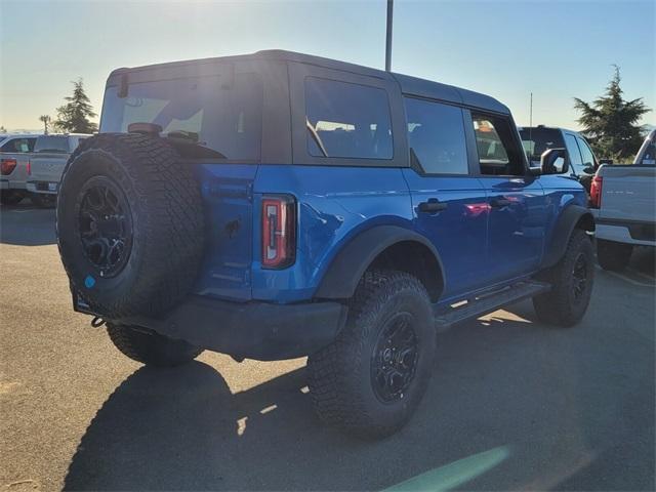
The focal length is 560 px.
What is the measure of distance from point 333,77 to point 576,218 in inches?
125

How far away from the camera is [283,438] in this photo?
3.11 meters

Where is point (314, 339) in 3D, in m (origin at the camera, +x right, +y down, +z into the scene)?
(-0.07, 0.44, 2.65)

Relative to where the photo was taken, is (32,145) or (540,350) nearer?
(540,350)

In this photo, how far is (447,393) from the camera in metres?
3.78

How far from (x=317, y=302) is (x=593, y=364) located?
2.80 m

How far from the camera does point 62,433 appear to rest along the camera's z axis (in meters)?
3.07

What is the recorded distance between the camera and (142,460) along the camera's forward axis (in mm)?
2848

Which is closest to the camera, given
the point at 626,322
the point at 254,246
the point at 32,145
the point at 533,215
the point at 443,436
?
the point at 254,246

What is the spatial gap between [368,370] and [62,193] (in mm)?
1828

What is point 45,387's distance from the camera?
11.9ft

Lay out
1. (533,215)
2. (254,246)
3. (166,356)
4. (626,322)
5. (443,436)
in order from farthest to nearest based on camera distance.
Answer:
(626,322) → (533,215) → (166,356) → (443,436) → (254,246)

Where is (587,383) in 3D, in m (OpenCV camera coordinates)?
(1.85, 0.98, 3.99)

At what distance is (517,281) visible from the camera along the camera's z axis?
4.82 metres

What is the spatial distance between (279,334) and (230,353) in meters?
0.27

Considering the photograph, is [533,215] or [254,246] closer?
[254,246]

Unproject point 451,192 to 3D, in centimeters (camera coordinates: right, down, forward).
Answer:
(80, -35, 364)

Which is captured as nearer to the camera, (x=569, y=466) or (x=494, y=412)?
(x=569, y=466)

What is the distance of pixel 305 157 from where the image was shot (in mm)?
2717

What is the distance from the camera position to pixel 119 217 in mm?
2666

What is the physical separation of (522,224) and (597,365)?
1.23 metres

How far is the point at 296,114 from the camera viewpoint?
271cm

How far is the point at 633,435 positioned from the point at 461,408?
98 centimetres
